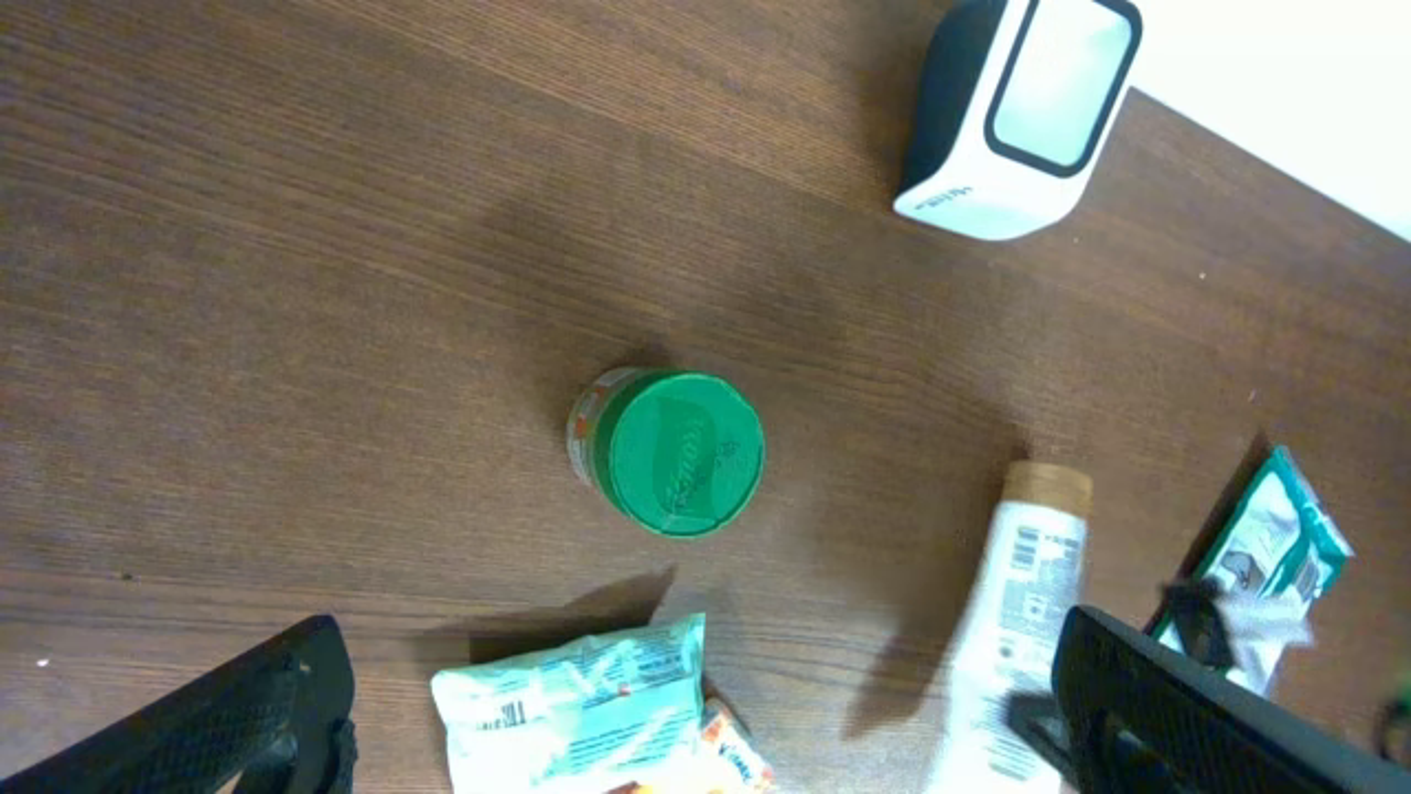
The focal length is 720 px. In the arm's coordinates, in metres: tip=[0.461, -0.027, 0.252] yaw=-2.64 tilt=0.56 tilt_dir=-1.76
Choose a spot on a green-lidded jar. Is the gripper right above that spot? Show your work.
Green-lidded jar: at (664, 422)
Spot straight below the gripper: (499, 451)
Error right in the image ≈ 0.054 m
Error up in the image ≈ 0.019 m
Image right, in the arm's axes = (cos(yaw), sin(yaw)) = (cos(-2.64), sin(-2.64)) = (-0.877, -0.481)
Image up, in the arm's axes = (-sin(yaw), cos(yaw)) = (0.481, -0.877)
Move = error right * image right + error up * image up = 0.054 * (-0.877, -0.481) + 0.019 * (0.481, -0.877) = (-0.038, -0.043) m
Target = tip + move = (0.461, -0.027) + (-0.038, -0.043) = (0.423, -0.070) m
Length of the move = sqrt((-0.038)^2 + (-0.043)^2) = 0.057 m
Lined up (within 0.02 m)? 0.057 >= 0.02, so no
